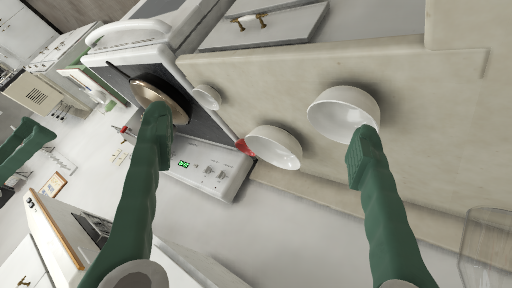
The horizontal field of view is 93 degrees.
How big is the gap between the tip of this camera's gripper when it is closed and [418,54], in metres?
0.320

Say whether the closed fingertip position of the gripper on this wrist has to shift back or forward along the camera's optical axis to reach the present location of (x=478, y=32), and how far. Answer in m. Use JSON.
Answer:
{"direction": "forward", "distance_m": 0.122}

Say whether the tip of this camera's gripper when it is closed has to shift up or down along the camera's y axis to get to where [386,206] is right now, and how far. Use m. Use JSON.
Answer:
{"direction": "down", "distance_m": 0.036}

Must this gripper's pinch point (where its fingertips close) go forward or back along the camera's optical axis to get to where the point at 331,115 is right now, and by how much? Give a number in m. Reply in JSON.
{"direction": "forward", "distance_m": 0.365}

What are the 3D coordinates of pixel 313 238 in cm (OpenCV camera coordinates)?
(20.4, 33.4, 86.8)

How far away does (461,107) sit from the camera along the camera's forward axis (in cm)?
39.8

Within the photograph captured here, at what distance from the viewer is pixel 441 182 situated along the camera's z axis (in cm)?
60.1

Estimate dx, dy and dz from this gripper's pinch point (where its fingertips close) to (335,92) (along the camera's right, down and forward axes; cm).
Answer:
(13.8, -8.4, 26.5)

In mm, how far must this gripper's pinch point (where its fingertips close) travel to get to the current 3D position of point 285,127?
587

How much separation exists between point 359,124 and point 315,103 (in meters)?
0.129

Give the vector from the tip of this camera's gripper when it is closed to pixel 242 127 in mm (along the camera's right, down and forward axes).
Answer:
(-56, -54, 749)

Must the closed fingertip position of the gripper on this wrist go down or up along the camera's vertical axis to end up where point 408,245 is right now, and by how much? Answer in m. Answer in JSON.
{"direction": "down", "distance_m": 0.046}

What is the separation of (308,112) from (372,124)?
12.8cm

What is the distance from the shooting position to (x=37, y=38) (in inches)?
135.57

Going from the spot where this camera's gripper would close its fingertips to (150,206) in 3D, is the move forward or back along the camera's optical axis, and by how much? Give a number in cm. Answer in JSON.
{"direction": "back", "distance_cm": 7.3}

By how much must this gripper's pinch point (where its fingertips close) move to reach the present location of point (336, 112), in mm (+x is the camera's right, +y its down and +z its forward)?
(172, -61, 361)

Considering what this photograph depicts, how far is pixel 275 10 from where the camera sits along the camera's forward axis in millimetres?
701

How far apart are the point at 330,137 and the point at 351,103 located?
135 mm

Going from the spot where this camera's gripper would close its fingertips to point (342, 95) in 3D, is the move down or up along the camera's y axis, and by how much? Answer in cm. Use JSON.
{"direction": "up", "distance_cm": 7.7}

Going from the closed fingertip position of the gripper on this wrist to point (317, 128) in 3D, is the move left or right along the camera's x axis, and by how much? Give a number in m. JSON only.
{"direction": "right", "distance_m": 0.129}
